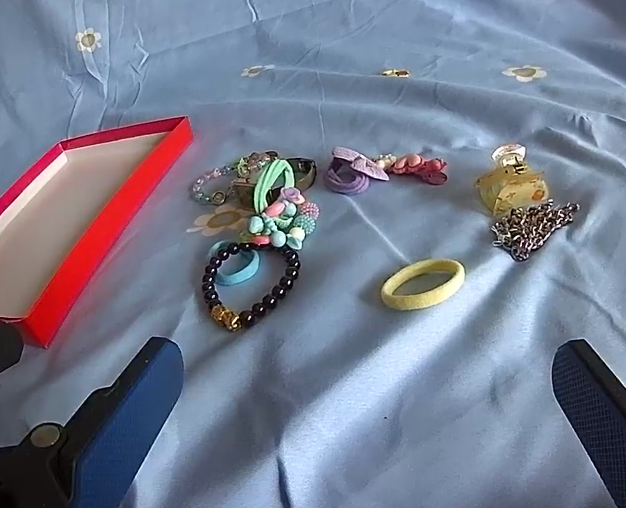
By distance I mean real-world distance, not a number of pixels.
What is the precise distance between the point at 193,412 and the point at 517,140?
0.933 feet

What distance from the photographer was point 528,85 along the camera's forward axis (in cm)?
36.4

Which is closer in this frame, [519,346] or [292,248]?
[519,346]

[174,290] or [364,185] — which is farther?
[364,185]

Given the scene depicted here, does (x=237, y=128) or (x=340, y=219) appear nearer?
(x=340, y=219)

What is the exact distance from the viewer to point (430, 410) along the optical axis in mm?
169

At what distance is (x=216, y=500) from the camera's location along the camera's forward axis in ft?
0.523

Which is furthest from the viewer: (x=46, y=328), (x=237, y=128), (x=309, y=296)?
(x=237, y=128)

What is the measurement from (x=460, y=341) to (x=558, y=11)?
0.527 metres

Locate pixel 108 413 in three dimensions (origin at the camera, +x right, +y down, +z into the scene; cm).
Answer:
(-4.2, 3.3, 7.8)

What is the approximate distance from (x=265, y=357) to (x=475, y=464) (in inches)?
4.09

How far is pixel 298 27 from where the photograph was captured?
56.7cm

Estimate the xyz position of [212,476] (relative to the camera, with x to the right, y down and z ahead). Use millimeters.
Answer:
(-44, 94, 167)

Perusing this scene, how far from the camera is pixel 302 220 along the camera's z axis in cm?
27.5

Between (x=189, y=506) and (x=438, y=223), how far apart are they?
7.90 inches

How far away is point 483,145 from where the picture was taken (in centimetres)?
30.9

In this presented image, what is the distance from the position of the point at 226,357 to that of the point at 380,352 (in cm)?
7.4

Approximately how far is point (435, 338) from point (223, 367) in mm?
99

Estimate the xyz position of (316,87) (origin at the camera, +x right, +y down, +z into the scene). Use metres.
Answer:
(0.002, -0.175, 0.445)

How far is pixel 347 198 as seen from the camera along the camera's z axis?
29.6cm

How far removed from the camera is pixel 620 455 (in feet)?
0.214

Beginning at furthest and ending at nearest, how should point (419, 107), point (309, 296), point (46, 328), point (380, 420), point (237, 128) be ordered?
point (237, 128) → point (419, 107) → point (46, 328) → point (309, 296) → point (380, 420)

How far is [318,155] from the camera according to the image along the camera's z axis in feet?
1.160
